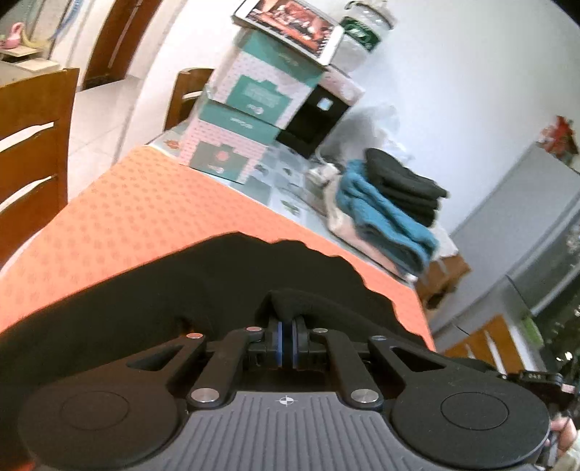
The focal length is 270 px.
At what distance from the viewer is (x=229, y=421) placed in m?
0.051

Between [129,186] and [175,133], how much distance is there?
0.881ft

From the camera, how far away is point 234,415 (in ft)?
0.176

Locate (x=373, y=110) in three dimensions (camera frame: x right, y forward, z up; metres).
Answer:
(0.349, 0.942, 0.569)

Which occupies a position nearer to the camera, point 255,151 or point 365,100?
point 255,151

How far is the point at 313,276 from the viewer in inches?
18.46

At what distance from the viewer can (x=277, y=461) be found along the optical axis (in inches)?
1.61

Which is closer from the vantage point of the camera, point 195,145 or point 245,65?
point 245,65

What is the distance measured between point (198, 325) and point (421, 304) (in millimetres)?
1014

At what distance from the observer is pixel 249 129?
0.486m

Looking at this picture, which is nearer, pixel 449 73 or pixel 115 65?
pixel 449 73

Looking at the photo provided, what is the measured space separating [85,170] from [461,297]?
7.669 feet

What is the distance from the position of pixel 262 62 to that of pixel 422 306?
1.031 m

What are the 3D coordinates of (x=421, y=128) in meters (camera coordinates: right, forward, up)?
(0.654, 1.092, 0.598)

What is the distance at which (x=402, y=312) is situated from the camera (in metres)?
0.618

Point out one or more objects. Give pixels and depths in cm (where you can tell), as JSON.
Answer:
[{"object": "chair", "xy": [33, 145]}, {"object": "mat", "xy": [152, 203], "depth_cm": 38.4}, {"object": "boxes", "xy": [254, 91], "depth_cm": 42.4}]

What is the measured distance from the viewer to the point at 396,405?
55 mm

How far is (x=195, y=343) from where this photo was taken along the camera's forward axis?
0.089 m
